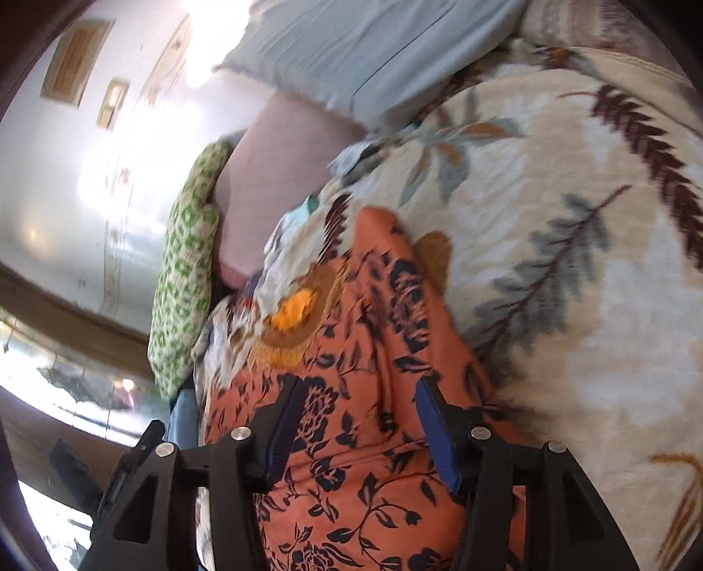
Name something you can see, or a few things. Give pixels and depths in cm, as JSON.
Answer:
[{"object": "blanket", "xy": [571, 220], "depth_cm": 13.4}]

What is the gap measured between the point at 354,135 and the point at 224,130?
1.596 ft

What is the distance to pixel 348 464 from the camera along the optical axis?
0.20 metres

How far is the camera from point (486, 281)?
0.18 metres

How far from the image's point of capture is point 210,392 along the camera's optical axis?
1.903 ft

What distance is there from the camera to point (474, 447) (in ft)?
0.22

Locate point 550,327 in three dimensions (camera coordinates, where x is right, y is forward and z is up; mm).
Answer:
(116, 132, -11)

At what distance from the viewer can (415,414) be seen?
16.1 centimetres

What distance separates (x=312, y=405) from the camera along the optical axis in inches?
9.56

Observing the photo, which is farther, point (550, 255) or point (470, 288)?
point (470, 288)

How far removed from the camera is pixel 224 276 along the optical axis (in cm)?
61.2

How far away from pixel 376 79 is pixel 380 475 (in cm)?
38.1

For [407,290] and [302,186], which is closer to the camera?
[407,290]

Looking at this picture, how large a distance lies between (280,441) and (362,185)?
0.36 meters

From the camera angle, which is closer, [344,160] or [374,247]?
[374,247]

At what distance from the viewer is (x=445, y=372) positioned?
6.12 inches

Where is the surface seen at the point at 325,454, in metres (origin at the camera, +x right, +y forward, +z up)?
(-0.026, 0.205, -0.123)

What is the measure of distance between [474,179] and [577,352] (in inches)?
6.82
